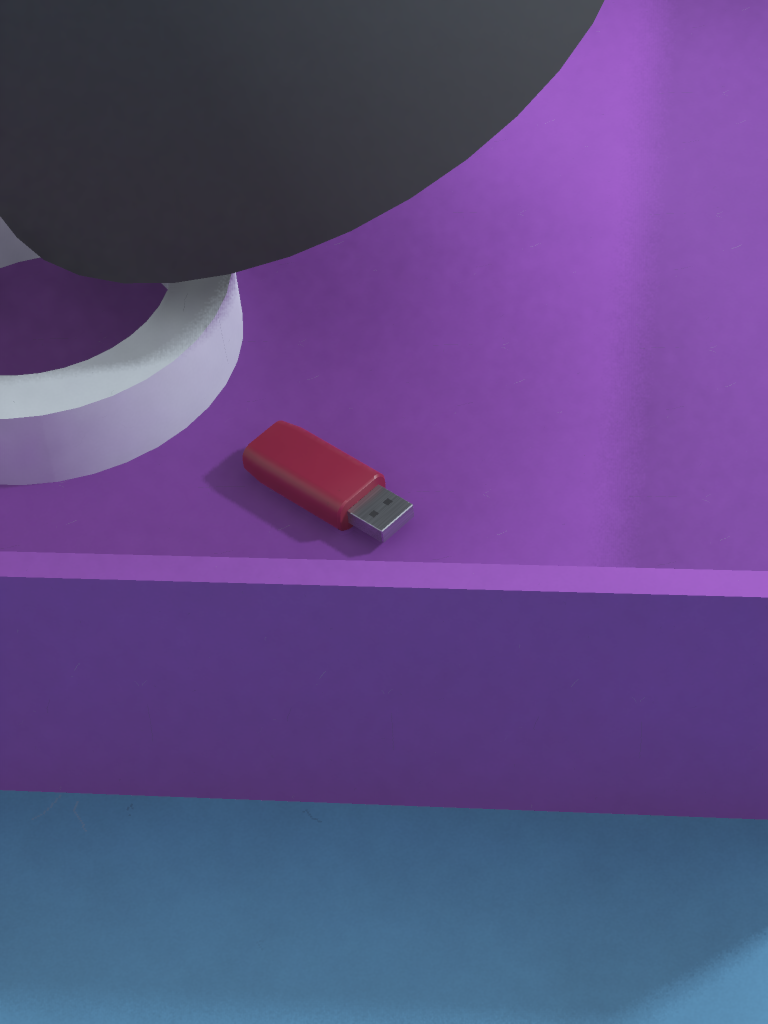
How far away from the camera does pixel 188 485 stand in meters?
0.71

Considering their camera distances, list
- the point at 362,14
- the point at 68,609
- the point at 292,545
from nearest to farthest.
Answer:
the point at 68,609
the point at 362,14
the point at 292,545

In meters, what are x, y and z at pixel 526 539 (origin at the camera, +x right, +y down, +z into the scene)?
(0.036, 0.007, 0.684)

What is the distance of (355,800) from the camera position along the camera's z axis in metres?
0.63

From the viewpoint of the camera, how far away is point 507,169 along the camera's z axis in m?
0.79

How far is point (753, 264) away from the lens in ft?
2.46

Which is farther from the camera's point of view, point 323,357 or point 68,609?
point 323,357

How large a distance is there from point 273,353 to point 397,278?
4.4 cm

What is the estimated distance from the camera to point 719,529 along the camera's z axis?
26.81 inches

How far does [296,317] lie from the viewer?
0.75 metres

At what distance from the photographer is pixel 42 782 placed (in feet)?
2.11

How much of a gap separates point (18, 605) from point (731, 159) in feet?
0.93

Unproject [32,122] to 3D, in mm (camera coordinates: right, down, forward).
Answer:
(-85, -94, 661)

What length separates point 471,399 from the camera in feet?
2.37

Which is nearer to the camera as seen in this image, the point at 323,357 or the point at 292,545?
the point at 292,545

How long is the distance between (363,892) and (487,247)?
22.0 cm

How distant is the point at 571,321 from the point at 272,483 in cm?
10.0

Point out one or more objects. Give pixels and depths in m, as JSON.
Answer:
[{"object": "USB stick", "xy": [325, 481], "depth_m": 0.690}]
